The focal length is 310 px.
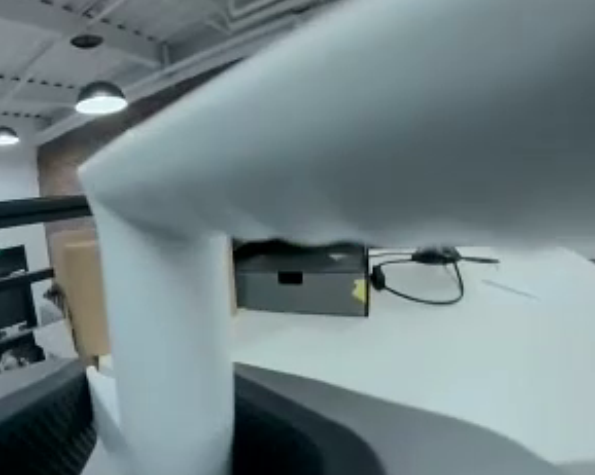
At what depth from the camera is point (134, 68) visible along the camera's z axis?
3.798 meters

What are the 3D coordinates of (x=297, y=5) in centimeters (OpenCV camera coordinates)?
(18.3, -220.1, 269.3)

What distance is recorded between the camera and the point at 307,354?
1.135ft

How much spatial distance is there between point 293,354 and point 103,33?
375.4 centimetres

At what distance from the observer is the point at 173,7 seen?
270.6 centimetres

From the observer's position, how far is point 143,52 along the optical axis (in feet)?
10.277

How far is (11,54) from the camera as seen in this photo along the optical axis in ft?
7.526

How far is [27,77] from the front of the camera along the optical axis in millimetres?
2725

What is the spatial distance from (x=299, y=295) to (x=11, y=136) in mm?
5293

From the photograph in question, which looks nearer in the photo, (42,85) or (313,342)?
(313,342)

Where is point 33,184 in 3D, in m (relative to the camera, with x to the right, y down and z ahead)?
(-5.222, -1.056, 4.699)

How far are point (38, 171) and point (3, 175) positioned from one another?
83.2cm

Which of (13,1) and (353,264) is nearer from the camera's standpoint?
(353,264)

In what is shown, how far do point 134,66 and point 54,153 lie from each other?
8.673 feet

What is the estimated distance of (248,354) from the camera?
346 millimetres

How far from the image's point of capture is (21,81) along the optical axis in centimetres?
270.3

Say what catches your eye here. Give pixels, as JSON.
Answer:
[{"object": "white handle", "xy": [165, 367]}]

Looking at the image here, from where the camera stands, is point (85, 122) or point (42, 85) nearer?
point (42, 85)
